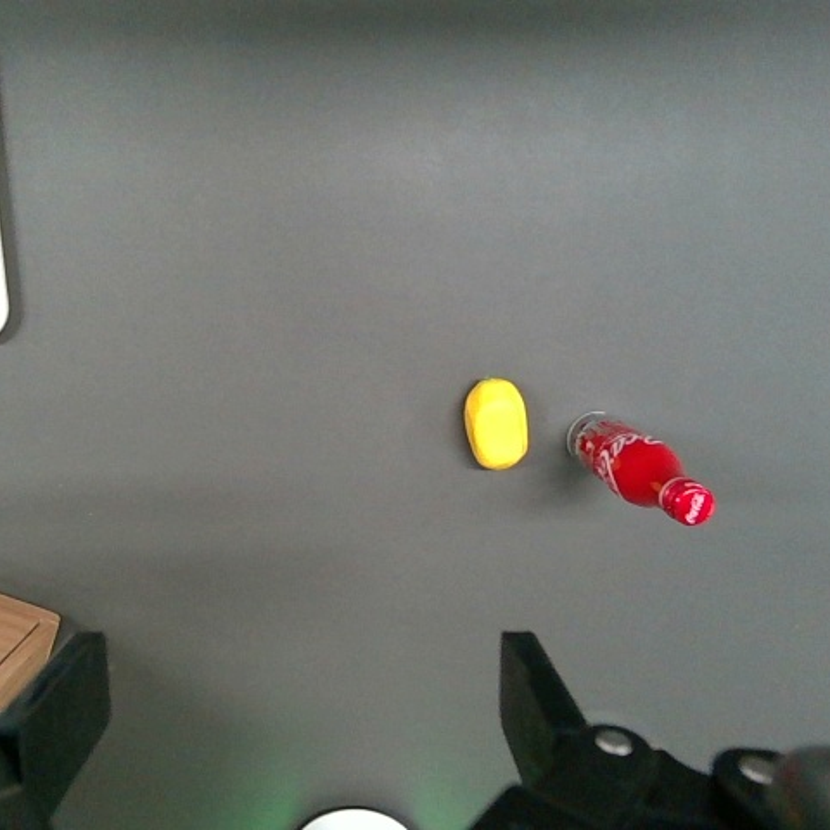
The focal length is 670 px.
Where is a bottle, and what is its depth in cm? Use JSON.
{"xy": [638, 467], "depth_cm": 48.0}
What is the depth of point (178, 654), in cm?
65.5
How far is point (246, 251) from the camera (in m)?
0.58
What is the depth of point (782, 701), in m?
0.67
